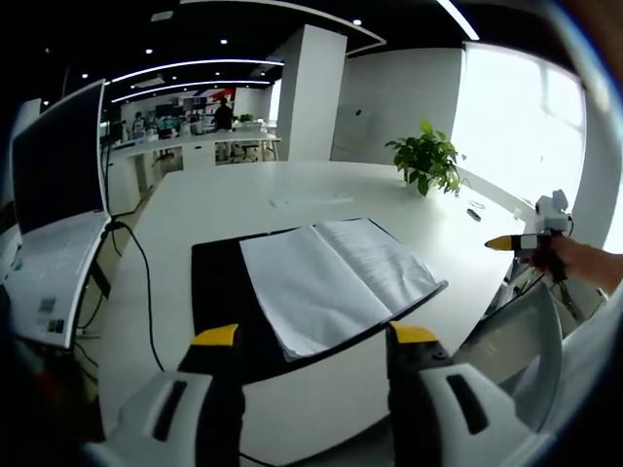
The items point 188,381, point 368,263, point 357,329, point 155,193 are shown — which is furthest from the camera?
point 155,193

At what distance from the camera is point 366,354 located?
0.248 m

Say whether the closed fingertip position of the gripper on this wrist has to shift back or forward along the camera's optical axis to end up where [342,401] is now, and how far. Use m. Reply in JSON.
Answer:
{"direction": "forward", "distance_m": 0.071}

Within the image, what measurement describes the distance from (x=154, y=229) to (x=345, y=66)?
451.8cm

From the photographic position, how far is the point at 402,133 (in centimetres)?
255.0

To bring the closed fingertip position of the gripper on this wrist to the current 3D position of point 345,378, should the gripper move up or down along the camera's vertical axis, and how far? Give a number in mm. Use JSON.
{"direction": "down", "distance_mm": 131}

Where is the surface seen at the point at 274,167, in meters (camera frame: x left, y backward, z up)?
(0.201, -1.014, 0.338)

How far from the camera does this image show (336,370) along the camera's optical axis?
8.88 inches

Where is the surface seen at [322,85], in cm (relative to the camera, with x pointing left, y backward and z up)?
(-12.9, -242.3, 215.3)

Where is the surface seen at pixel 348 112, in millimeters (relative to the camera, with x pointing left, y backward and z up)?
(-616, -3212, 2177)

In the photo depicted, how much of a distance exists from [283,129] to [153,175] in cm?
242.2

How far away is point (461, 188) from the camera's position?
1.423 meters

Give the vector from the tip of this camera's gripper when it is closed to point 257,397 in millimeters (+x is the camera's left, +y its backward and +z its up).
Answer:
(71, -64, -138)

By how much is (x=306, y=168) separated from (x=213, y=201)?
0.585 meters

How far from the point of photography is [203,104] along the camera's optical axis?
3.668m

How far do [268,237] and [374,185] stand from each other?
26.59 inches

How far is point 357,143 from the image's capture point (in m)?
3.268

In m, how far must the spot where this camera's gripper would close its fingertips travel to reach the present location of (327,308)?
0.204

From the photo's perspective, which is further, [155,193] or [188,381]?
[155,193]

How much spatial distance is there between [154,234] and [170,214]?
11.2cm

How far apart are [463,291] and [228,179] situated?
90.6cm

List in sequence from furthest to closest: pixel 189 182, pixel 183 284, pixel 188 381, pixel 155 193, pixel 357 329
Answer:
1. pixel 189 182
2. pixel 155 193
3. pixel 183 284
4. pixel 357 329
5. pixel 188 381

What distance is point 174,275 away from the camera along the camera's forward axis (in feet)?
1.058

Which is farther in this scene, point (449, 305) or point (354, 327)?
point (449, 305)

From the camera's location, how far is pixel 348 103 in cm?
329.7

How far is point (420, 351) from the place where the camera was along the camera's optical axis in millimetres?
72
